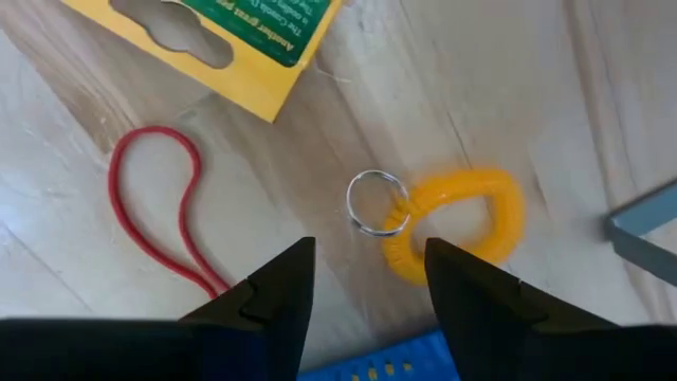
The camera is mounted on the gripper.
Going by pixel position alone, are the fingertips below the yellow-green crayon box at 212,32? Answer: yes
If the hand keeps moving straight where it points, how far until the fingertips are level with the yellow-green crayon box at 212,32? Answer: 8 millimeters
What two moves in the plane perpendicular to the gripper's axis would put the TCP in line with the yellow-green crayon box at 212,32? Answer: 46 millimeters to the left and 64 millimeters up
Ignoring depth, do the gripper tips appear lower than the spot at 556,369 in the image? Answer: no
